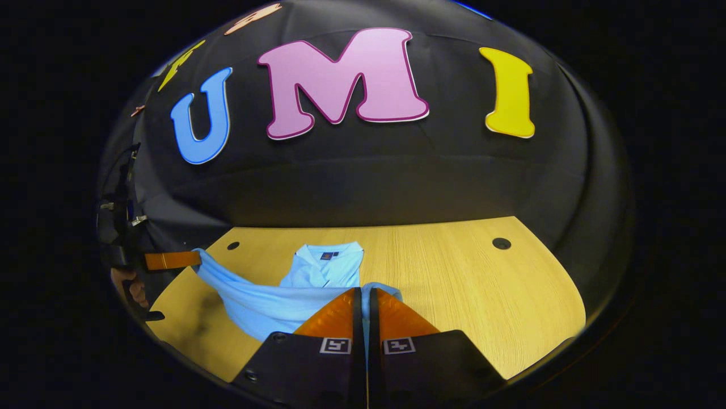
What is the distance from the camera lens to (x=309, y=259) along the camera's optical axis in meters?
0.385

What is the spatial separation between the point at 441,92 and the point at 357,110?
0.189m

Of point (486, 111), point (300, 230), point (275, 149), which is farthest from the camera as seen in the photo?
point (300, 230)

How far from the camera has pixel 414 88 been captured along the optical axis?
289 mm

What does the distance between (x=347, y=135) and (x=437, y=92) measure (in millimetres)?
229

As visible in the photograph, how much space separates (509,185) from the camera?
388 millimetres

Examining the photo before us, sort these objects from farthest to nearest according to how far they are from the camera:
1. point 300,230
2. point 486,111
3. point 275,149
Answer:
1. point 300,230
2. point 275,149
3. point 486,111

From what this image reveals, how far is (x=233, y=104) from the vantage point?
0.300m

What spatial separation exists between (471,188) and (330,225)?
0.418 m

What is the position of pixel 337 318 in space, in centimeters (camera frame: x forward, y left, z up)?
(9.3, 1.6, -7.6)

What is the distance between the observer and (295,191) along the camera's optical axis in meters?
0.471

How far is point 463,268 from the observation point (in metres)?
0.305

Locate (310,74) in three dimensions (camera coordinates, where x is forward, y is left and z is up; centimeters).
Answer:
(27.9, 11.5, 33.1)

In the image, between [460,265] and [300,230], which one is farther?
[300,230]

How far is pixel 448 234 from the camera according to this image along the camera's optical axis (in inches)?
16.51

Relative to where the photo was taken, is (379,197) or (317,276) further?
(379,197)

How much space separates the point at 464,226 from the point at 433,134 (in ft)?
0.916

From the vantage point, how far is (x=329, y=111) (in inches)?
13.15

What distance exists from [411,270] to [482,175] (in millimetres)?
322

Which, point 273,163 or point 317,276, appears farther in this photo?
point 273,163

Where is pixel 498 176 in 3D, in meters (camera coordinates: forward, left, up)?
(0.382, -0.359, 0.099)

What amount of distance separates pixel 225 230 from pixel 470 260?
0.817m

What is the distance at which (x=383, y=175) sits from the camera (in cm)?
42.7
